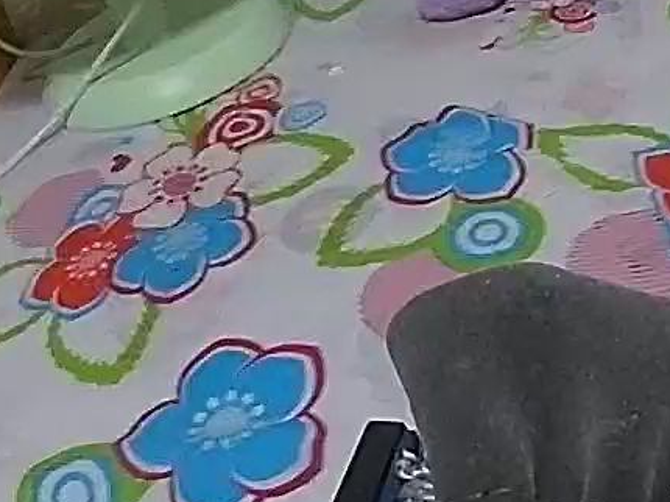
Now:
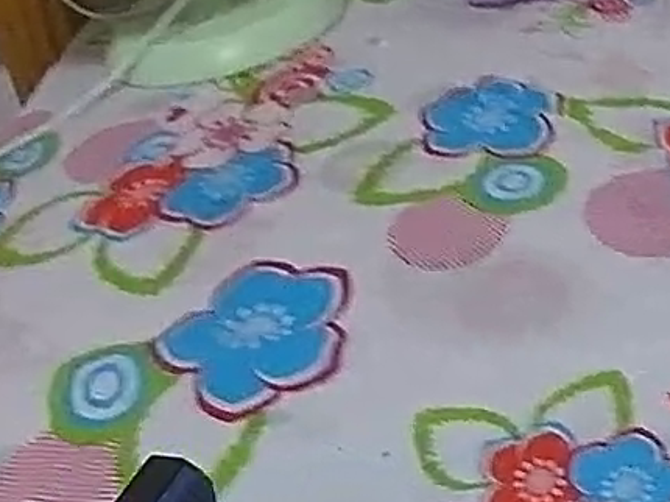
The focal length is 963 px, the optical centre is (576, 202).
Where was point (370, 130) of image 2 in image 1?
[328, 175]
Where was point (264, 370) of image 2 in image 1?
[240, 472]
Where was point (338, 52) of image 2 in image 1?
[287, 82]
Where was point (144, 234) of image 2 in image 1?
[97, 310]
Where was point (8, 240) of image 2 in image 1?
out of view
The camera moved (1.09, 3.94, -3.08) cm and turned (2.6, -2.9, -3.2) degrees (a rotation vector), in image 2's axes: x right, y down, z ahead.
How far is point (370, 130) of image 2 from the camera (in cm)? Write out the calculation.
Same point in image 1: (328, 175)
Lens distortion: small
With the camera's turn undone = (328, 175) rotated by (-2.6, 2.9, 3.2) degrees = (380, 206)
Shift in y = 206 - 130 = 76 px
Pixels from centre = 206 - 202 = 4 px
Depth = (focal length * move down - pixels from centre * move ahead) / shift = (963 * 3.94 - 4 * (-3.08)) / 76 = (3794.22 - (-12.32)) / 76 = 3806.54 / 76 = 50.1 cm
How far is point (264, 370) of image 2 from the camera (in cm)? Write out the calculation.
Same point in image 1: (240, 472)
Lens distortion: too large to triangulate
Estimated depth ~ 34.8 cm
